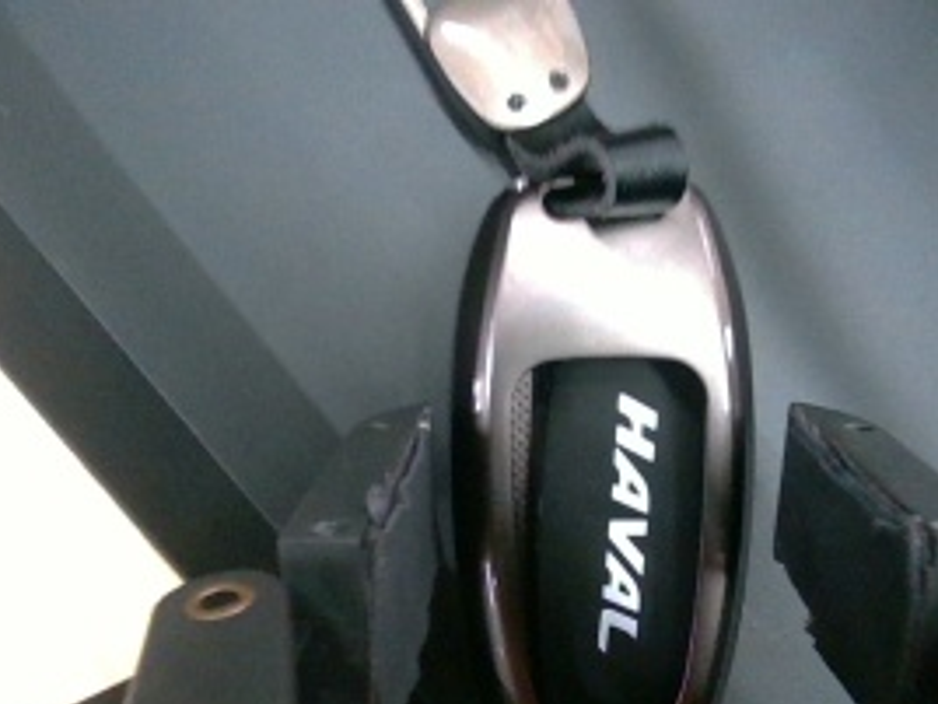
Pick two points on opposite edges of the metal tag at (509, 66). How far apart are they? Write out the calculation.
True size: about 2.2 cm
Opposite edges: (439, 66), (586, 66)
Size in the image = 586 - 439 = 147 px
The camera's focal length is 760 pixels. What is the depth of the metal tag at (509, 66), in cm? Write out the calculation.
Depth = focal length * true size / size in the image = 760 * 2.2 / 147 = 11.4 cm
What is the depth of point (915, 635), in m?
0.067
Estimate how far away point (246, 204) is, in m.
0.113
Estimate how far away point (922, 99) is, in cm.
11.9
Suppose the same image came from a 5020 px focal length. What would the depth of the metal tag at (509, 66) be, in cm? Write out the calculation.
Depth = focal length * true size / size in the image = 5020 * 2.2 / 147 = 75.1 cm
